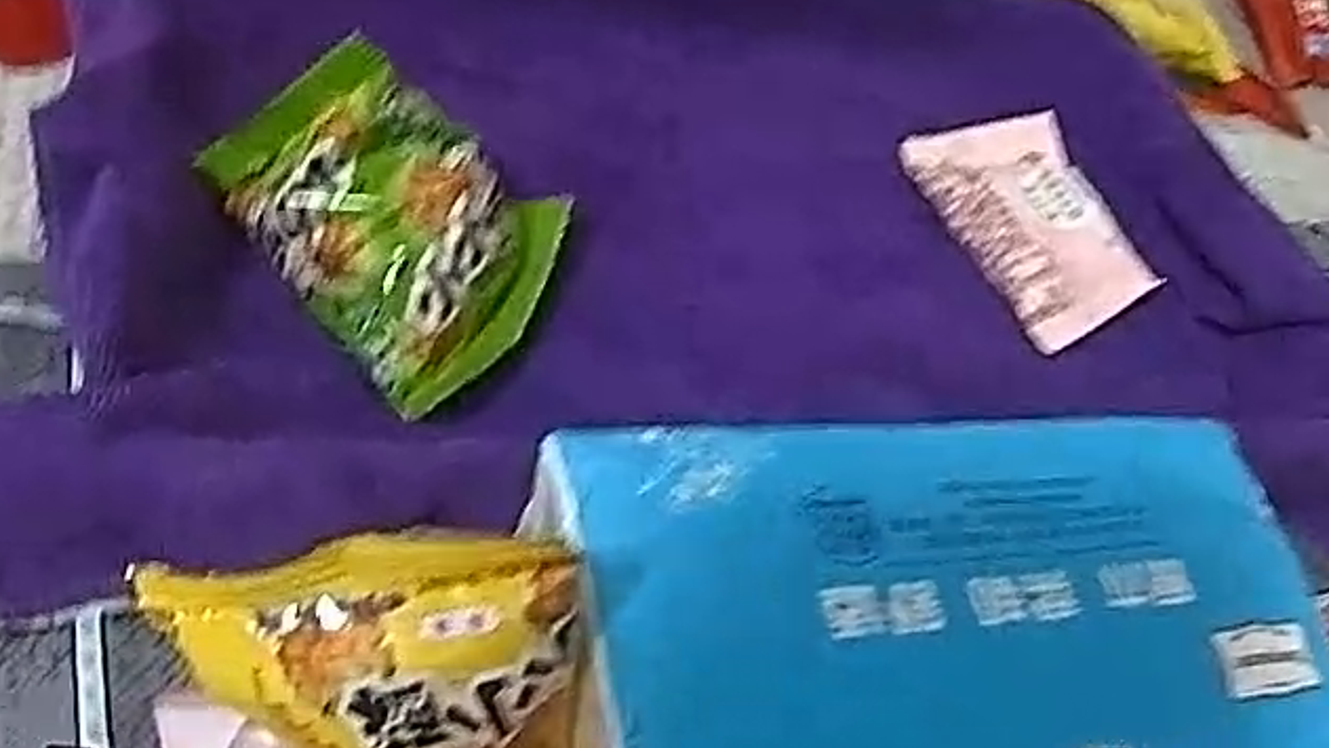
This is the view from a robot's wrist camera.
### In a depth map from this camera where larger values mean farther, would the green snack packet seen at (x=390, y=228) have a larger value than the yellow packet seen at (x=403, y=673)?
yes

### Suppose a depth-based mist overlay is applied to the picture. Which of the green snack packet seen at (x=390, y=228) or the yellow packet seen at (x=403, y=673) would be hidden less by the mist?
the yellow packet

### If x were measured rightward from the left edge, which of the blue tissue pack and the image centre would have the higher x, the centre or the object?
the object

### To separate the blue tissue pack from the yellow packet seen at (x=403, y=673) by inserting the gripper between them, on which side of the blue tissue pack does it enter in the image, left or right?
left

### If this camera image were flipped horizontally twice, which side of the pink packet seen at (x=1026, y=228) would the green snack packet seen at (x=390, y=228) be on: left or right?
left

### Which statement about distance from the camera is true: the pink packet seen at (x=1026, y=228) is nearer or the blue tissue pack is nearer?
the blue tissue pack is nearer

